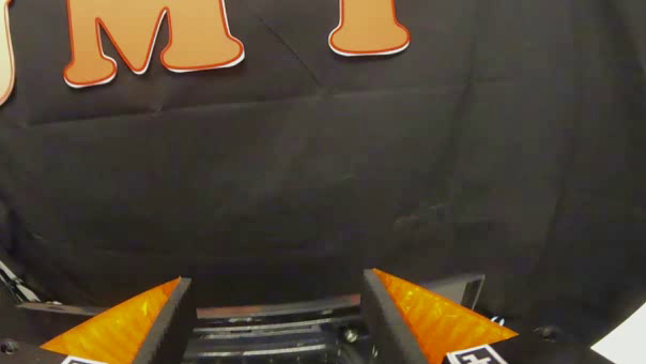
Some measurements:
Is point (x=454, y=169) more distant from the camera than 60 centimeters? yes
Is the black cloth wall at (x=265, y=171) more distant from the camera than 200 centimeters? no
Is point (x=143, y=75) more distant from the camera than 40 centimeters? yes
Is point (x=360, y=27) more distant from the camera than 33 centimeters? yes
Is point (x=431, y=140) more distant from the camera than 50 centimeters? yes
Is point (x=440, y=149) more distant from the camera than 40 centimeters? yes
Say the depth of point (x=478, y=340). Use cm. 9.3
